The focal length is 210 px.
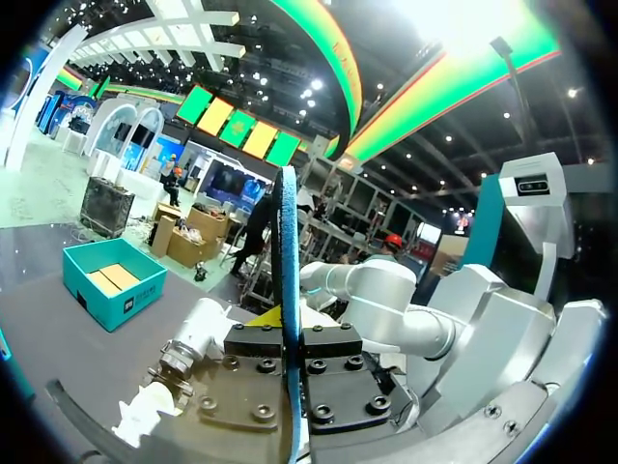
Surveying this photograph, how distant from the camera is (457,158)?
4541mm

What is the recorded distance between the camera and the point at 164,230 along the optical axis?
243.6 cm

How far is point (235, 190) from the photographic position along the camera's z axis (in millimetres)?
6353

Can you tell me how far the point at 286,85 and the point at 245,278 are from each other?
17.852 ft

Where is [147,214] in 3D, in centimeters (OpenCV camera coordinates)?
(-346.7, -38.3, 362.7)

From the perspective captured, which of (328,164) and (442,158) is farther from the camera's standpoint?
(442,158)

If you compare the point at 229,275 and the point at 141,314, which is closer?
the point at 141,314

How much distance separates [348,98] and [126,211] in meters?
5.050

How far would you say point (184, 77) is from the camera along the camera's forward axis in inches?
199.91

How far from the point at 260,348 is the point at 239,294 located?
117.15 inches

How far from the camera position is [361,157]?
6.126 metres

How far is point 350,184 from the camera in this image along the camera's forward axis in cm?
241.8

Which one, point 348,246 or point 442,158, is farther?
point 442,158

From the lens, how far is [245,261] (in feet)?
11.381

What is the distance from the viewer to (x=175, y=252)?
8.525ft

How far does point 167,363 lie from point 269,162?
693.7cm

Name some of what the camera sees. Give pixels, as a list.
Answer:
- insole (288, 262)

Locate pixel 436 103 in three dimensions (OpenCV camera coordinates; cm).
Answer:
(291.8, -274.5, 304.5)
